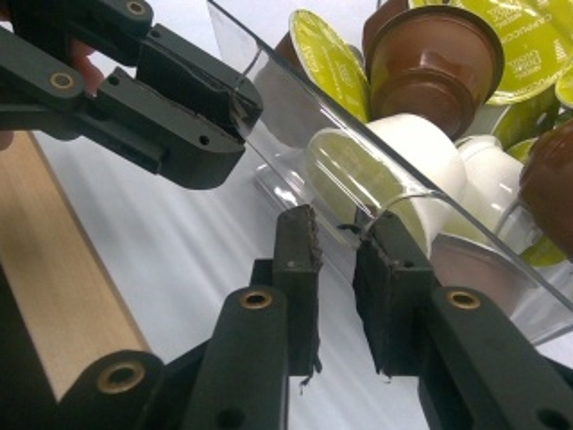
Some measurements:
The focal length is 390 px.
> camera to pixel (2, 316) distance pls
21.9 cm
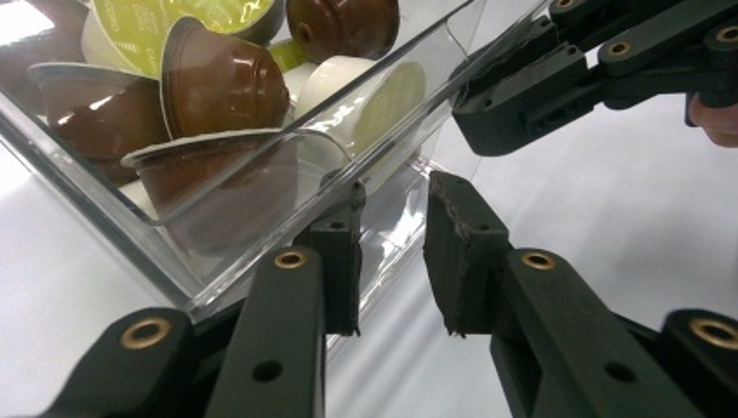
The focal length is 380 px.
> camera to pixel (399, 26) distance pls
17.4 cm
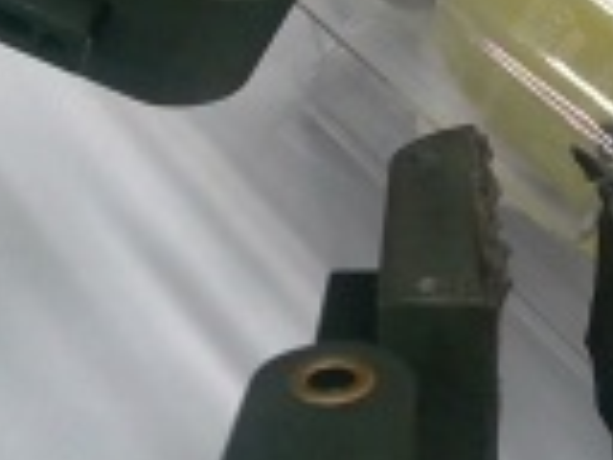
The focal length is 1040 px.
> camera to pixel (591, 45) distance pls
9.7 cm
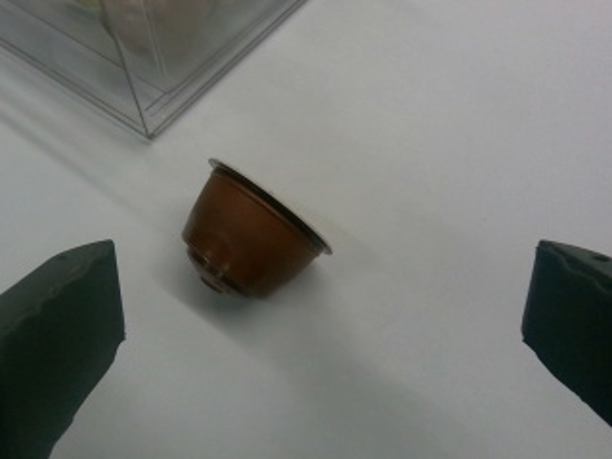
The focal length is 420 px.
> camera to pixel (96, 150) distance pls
18.3 cm
